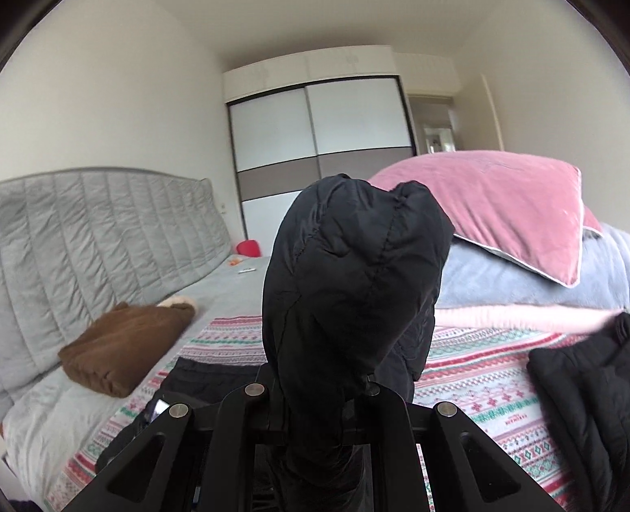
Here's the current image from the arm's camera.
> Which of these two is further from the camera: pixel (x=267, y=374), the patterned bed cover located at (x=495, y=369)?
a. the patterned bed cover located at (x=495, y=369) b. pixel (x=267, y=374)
a
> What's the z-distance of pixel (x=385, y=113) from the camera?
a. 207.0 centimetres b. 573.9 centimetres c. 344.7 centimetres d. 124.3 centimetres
a
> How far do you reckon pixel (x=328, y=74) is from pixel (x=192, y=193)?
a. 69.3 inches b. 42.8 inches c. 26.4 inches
a
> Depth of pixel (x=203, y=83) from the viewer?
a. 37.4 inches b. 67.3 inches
b
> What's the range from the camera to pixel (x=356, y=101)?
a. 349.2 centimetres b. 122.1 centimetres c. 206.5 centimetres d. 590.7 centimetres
c
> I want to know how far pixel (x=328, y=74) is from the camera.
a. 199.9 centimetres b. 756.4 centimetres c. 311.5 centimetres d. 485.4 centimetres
a
